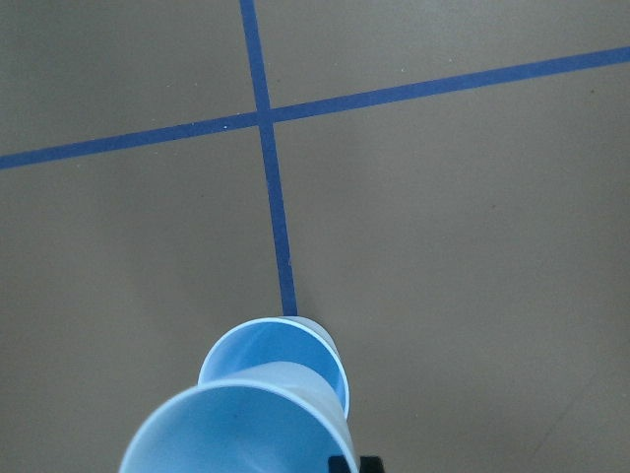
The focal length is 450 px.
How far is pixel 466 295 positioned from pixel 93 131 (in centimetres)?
28.7

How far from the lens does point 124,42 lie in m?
0.329

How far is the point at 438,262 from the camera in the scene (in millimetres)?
303

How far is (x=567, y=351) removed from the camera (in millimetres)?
293

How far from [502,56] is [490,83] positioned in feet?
0.064

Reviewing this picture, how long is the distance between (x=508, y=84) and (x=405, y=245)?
5.01 inches

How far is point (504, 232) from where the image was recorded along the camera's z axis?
0.981 feet

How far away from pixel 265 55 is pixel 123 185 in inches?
5.40

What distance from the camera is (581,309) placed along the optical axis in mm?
293

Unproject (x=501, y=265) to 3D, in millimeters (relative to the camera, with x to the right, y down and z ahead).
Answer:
(123, 20, 299)

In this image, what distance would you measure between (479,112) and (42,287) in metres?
0.332

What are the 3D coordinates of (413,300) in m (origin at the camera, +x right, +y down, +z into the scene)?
(0.066, 0.044, 0.304)

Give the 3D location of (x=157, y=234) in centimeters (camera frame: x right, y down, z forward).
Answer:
(-11.2, -0.1, 32.3)

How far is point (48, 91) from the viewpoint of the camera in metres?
0.334

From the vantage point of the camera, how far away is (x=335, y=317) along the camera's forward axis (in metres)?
0.309

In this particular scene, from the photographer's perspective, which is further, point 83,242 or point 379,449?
point 83,242

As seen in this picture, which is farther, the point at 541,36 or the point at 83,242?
the point at 83,242

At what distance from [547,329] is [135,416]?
0.943 feet

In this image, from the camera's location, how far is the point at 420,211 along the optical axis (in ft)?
1.000

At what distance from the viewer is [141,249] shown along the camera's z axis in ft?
1.062
